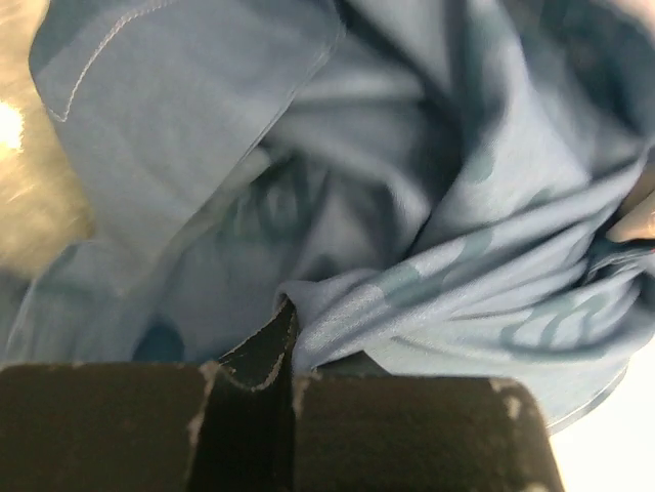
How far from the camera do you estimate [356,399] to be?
32 millimetres

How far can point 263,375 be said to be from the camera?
0.236 ft

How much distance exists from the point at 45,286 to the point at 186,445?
249 mm

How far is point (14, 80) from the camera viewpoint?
8.65 inches

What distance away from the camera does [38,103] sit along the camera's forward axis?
22.7 centimetres

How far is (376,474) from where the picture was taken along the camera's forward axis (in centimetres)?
2.9

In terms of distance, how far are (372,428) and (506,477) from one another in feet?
0.03

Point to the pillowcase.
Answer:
[410,206]

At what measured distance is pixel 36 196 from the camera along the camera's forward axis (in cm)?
23.3

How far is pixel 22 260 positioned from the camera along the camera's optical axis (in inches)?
9.17

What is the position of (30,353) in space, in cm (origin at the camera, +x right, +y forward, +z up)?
(-17.0, 22.8, -6.0)

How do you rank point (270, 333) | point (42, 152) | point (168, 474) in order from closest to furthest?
point (168, 474)
point (270, 333)
point (42, 152)

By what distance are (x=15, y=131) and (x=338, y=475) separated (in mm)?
274

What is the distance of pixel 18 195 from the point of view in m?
0.23

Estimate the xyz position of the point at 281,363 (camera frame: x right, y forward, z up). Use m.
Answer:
(-0.009, 0.080, -0.023)

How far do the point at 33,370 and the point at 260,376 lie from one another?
42mm

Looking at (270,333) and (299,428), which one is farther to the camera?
(270,333)

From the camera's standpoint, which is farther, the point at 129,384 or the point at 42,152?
the point at 42,152
